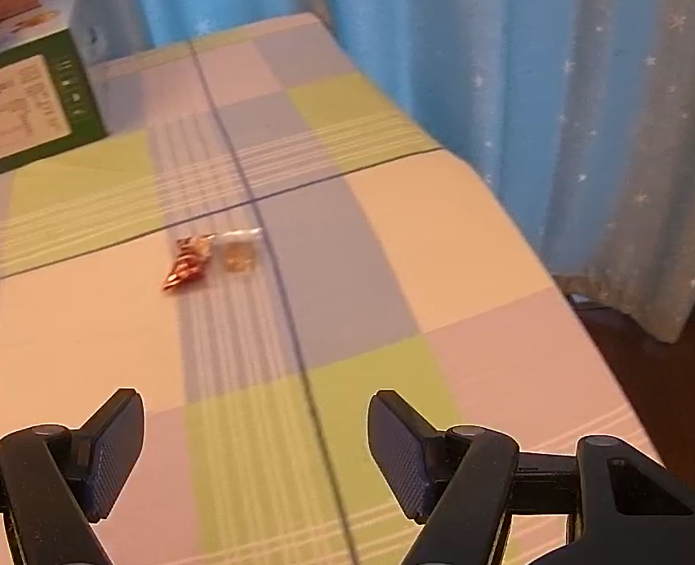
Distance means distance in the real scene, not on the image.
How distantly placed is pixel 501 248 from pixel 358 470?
189 millimetres

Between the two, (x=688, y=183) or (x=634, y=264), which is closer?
(x=688, y=183)

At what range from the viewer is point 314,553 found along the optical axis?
0.281 meters

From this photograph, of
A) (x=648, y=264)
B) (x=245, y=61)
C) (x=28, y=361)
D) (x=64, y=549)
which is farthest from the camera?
(x=648, y=264)

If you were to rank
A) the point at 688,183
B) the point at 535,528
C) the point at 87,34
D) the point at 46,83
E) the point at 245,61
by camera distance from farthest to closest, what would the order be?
1. the point at 688,183
2. the point at 245,61
3. the point at 87,34
4. the point at 46,83
5. the point at 535,528

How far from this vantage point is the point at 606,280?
125.8cm

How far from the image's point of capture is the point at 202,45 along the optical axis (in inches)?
29.01

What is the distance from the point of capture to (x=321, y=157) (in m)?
0.512

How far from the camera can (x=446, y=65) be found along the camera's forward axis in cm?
89.5

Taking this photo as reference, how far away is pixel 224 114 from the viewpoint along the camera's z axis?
0.584 metres

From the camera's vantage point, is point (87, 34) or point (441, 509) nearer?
point (441, 509)

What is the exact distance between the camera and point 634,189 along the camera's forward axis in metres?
1.083

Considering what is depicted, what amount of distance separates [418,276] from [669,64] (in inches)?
30.70

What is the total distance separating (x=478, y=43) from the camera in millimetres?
836

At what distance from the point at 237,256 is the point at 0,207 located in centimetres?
27.2

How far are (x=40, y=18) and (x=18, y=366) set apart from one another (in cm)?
38.9

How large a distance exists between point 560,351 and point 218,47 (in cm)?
57.2

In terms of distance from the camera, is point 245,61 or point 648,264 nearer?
point 245,61

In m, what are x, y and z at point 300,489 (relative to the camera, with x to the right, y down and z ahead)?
(-0.022, 0.108, 0.306)

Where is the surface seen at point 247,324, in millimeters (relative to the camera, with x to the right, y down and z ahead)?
(-64, 27, 392)

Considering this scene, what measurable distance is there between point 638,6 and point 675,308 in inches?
25.24

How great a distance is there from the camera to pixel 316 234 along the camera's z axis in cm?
44.5

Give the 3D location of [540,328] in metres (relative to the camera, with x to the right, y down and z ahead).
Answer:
(0.119, 0.029, 0.365)
